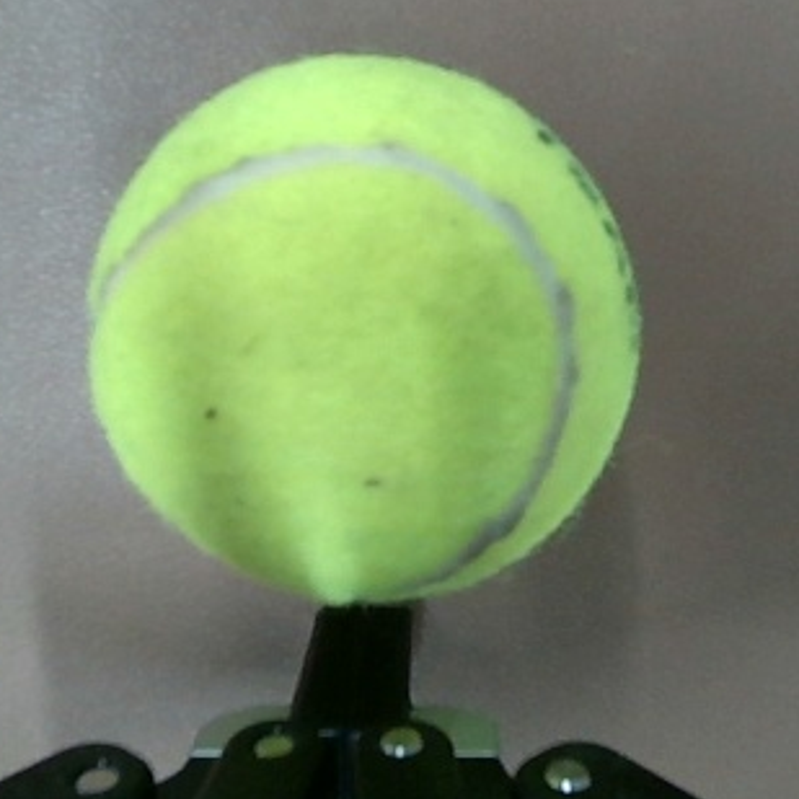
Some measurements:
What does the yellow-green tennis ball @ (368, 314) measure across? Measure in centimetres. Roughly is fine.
6
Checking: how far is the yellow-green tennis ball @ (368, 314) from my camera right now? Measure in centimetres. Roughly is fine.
10
